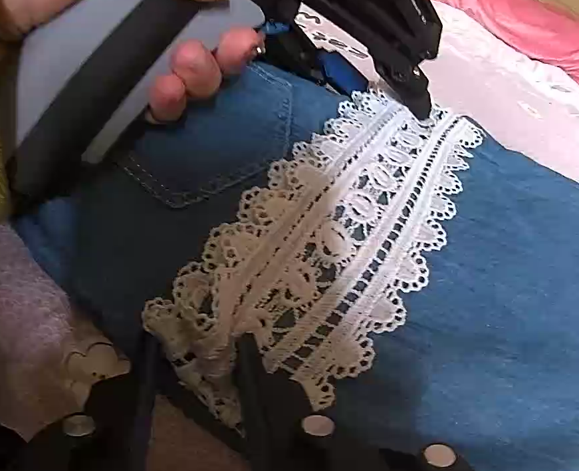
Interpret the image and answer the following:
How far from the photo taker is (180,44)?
115mm

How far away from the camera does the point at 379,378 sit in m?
0.124

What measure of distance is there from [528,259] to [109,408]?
184 millimetres

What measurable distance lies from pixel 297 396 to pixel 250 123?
0.399 feet

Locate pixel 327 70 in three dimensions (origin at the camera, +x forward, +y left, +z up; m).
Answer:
(0.214, -0.024, 0.091)

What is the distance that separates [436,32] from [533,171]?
0.368 feet

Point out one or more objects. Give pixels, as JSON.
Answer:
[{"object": "white lace hem band", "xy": [338, 235]}]

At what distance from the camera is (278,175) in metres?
0.161

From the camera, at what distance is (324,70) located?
0.215 m

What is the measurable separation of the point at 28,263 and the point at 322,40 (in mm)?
299

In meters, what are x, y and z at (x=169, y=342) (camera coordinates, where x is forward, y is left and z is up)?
(0.121, 0.037, -0.034)

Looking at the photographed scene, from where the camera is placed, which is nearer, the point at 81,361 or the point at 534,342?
the point at 81,361

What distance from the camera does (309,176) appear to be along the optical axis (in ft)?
0.540

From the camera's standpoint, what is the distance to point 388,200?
169 millimetres

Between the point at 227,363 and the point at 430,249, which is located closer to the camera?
the point at 227,363

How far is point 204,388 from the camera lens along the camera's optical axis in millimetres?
120

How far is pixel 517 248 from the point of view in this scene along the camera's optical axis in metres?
0.175

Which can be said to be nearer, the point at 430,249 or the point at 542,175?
the point at 430,249
